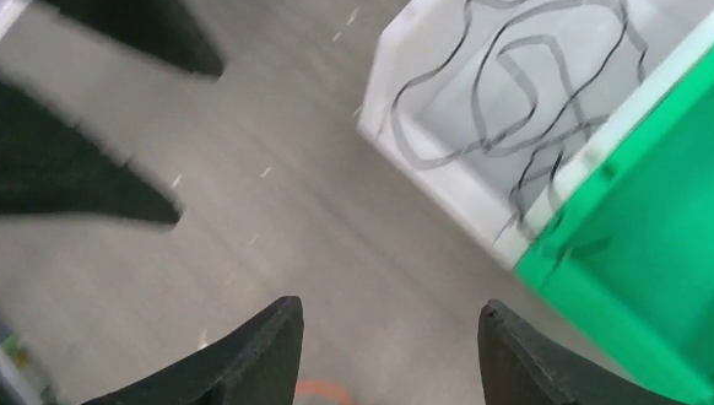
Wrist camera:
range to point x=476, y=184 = 27 cm.
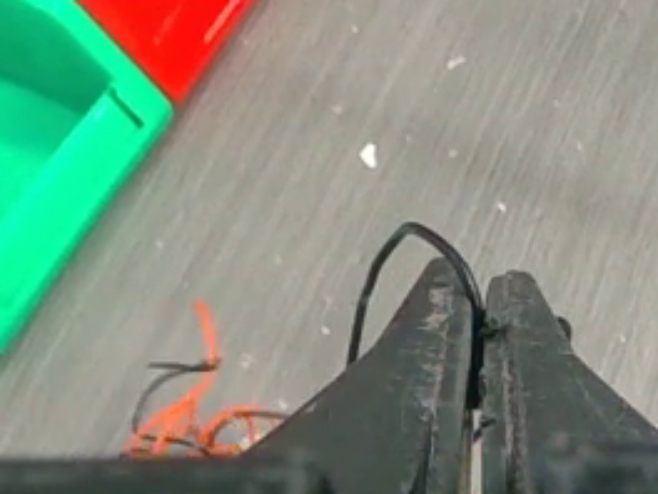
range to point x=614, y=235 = 47 cm.
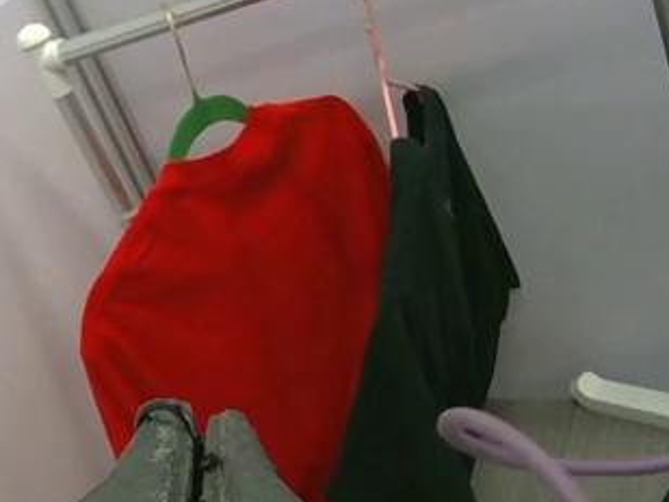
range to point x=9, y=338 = 90 cm.
